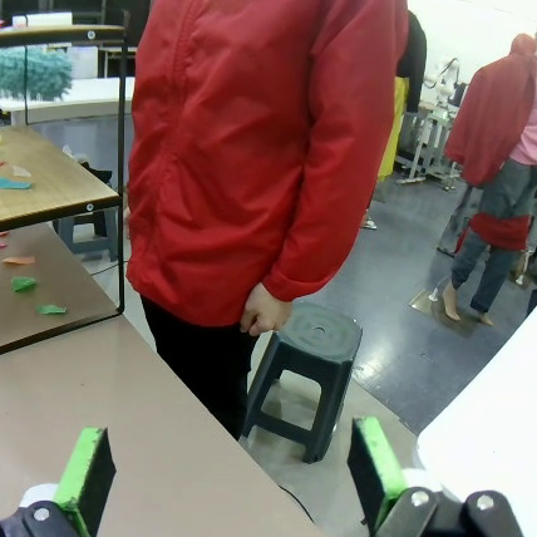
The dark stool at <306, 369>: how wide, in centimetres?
27.3 cm
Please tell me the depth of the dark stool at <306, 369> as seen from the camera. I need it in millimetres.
1268 mm
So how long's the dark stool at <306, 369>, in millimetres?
430 mm
